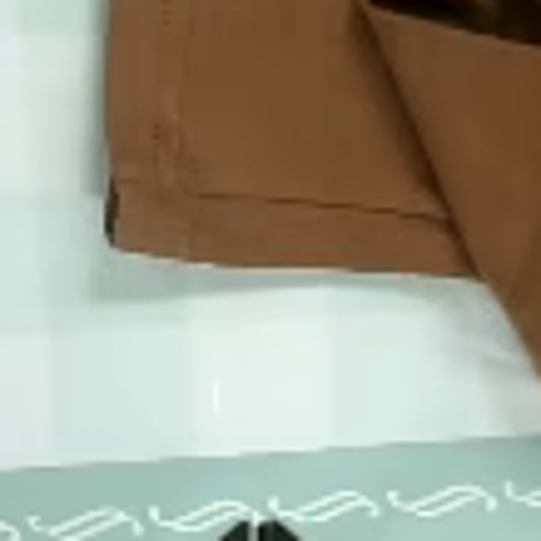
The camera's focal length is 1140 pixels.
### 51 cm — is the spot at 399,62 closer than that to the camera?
Yes

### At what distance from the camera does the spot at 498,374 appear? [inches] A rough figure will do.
14 in

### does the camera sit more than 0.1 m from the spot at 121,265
Yes

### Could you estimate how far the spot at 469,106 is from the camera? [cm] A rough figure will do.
31 cm

